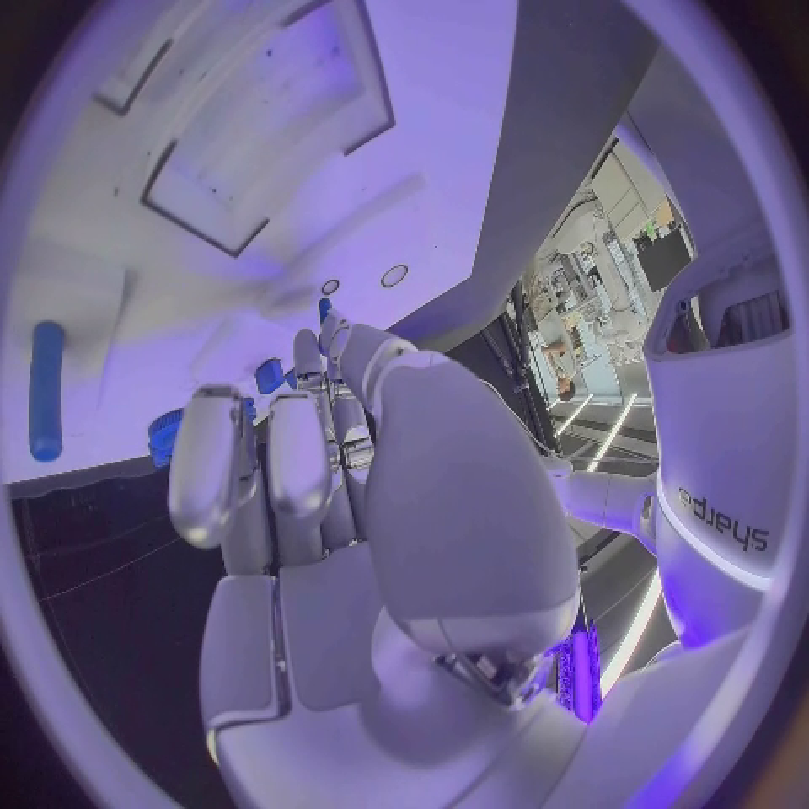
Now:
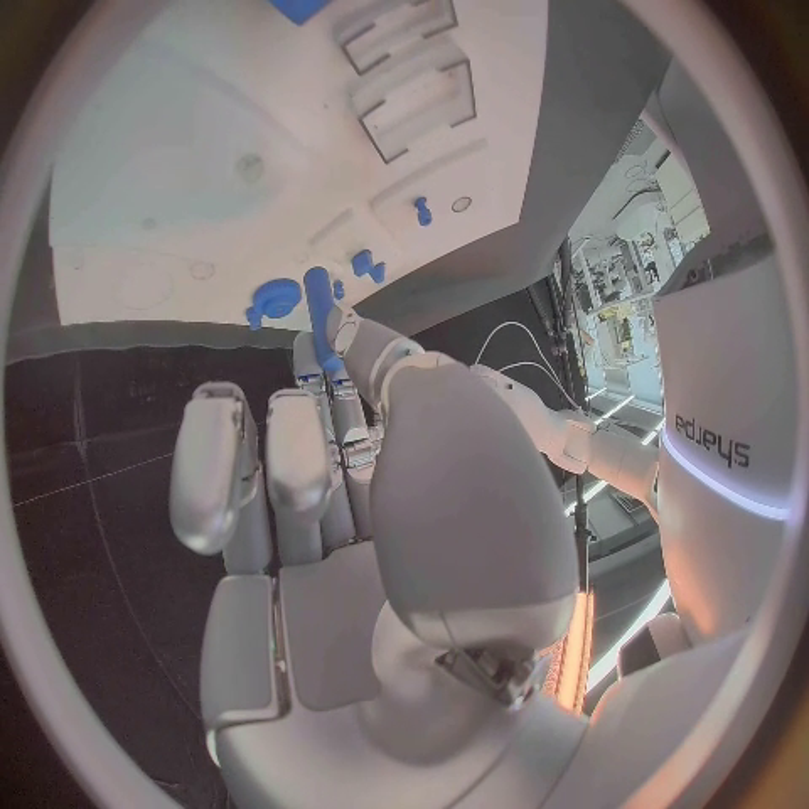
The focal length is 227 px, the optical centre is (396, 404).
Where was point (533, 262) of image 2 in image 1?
[488, 307]
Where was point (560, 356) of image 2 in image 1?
[522, 393]
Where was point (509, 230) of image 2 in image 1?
[459, 286]
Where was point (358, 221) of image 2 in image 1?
[246, 334]
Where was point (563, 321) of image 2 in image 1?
[521, 357]
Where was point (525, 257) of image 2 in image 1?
[477, 306]
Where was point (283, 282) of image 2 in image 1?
[179, 416]
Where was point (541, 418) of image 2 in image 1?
hidden
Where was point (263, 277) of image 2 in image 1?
[153, 416]
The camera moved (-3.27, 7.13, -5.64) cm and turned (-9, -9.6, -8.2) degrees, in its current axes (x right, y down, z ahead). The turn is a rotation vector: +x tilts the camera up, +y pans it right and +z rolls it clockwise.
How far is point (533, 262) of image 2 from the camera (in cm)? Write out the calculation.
Same point in image 1: (488, 307)
Lens distortion: too large to triangulate
Depth by eye ~ 43.5 cm
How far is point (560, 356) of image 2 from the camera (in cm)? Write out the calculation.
Same point in image 1: (522, 393)
Lens distortion: too large to triangulate
Depth by eye ~ 64.9 cm
